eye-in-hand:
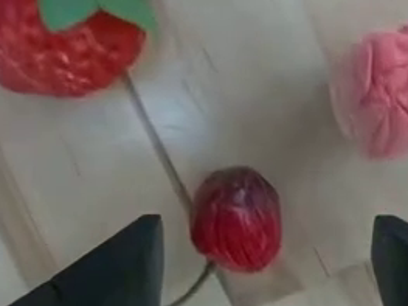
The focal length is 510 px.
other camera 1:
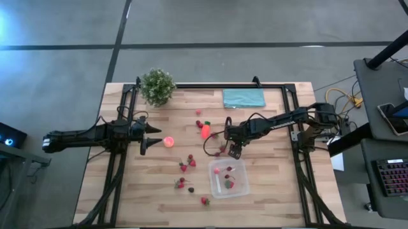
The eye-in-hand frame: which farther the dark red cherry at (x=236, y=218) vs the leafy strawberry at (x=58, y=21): the dark red cherry
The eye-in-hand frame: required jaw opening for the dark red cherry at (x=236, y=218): 1.9 cm
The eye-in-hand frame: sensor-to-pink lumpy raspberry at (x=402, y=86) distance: 9.1 cm
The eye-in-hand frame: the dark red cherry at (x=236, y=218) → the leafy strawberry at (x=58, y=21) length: 5.2 cm
